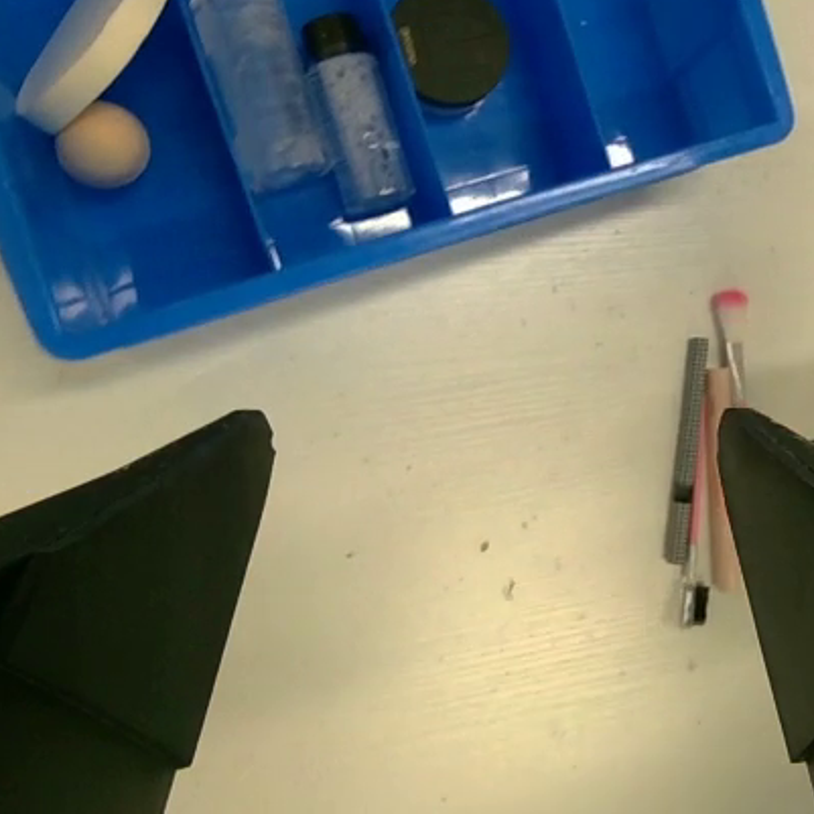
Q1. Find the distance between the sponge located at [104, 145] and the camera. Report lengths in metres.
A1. 0.333 metres

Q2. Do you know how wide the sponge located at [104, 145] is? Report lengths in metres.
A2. 0.037 metres

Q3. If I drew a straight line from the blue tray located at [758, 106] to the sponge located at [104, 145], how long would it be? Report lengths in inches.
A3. 11.8 inches

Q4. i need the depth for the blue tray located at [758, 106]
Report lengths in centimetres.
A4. 39.0 centimetres

